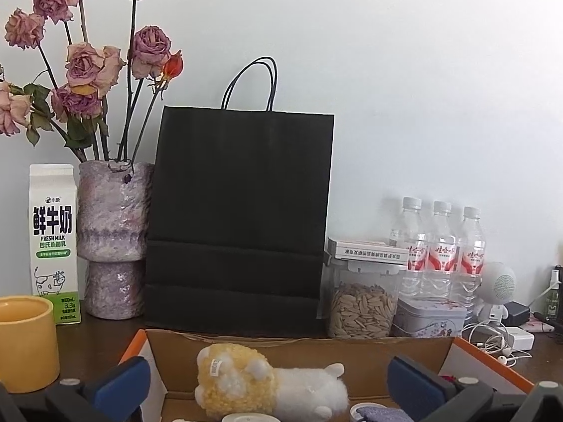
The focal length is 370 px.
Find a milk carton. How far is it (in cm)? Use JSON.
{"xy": [51, 192], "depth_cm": 44.3}
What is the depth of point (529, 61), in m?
0.57
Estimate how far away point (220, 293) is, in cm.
52.6
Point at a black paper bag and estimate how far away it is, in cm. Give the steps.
Pixel: (242, 183)
Edges: (153, 189), (327, 201)
Size in the image = √((327 - 153)² + (201 - 189)²) = 174 px
Actual size ≈ 24.6 cm
Distance = focal length · actual size / size in the image = 370 · 24.6 / 174 = 52.3 cm
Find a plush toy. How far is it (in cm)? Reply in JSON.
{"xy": [236, 378], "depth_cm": 24.1}
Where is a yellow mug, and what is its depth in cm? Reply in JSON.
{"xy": [12, 347], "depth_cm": 28.1}
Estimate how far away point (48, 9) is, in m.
0.32
